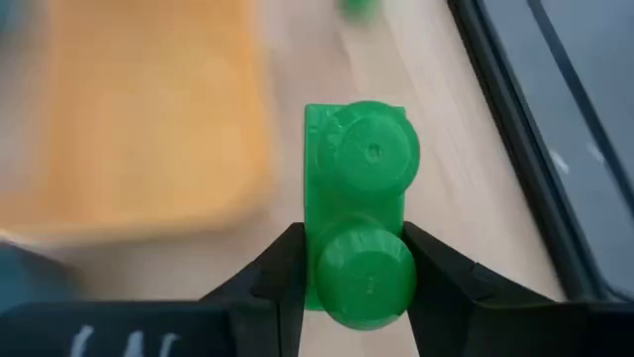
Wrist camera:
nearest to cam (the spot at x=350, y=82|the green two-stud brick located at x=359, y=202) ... The green two-stud brick located at x=359, y=202.
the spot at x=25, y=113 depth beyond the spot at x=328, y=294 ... 16.8 cm.
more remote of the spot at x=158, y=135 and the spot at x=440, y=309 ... The spot at x=158, y=135.
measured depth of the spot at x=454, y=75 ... 28.9 cm.
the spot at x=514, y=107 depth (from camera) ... 27.0 cm.
